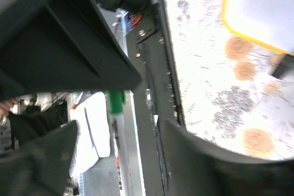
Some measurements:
What lateral correction lines the TCP up with the whiteboard at column 258, row 18? [mm]
Answer: Right 196 mm
Distance of the marker at column 116, row 103 from the gripper fingertips? [mm]
Answer: 26 mm
How far does the hand need to go straight ahead to be even with the whiteboard at column 258, row 18? [mm]
Answer: 169 mm
